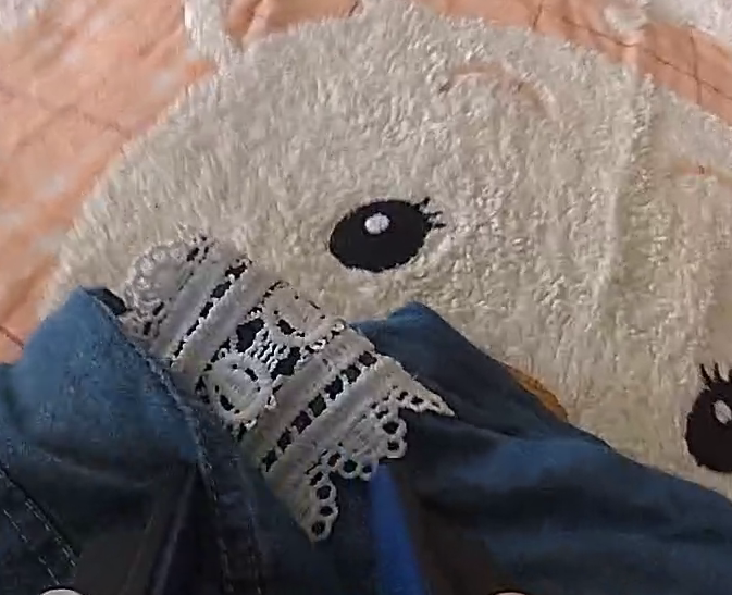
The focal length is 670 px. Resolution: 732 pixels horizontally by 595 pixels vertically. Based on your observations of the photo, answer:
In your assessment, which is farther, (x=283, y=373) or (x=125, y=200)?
(x=125, y=200)

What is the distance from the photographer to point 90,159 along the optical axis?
0.212 metres

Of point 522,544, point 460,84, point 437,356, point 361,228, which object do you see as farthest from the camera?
point 460,84

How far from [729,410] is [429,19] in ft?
0.616

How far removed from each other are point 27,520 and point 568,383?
0.135 m

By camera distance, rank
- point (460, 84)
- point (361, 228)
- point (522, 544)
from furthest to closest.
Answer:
point (460, 84), point (361, 228), point (522, 544)

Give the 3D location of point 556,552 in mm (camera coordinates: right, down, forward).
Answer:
(38, 49, 121)

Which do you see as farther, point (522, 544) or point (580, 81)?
point (580, 81)

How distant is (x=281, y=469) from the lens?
12.6 centimetres

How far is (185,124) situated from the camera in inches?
8.68

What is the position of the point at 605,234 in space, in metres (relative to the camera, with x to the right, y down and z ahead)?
(0.075, -0.020, 0.200)

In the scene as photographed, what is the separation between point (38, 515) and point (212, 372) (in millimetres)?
44

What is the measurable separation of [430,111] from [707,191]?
0.336ft

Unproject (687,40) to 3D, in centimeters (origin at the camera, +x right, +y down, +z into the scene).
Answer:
(14.8, -11.5, 26.3)

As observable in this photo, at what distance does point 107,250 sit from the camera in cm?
18.8

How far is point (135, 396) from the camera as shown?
0.120 metres

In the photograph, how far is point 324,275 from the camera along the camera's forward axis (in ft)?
0.624

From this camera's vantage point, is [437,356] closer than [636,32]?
Yes

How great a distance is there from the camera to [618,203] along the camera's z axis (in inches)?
8.14

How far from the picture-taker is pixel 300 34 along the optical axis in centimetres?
25.0

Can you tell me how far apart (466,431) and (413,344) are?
2.7cm

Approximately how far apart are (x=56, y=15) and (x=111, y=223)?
0.470 ft

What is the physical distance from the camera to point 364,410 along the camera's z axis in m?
0.129
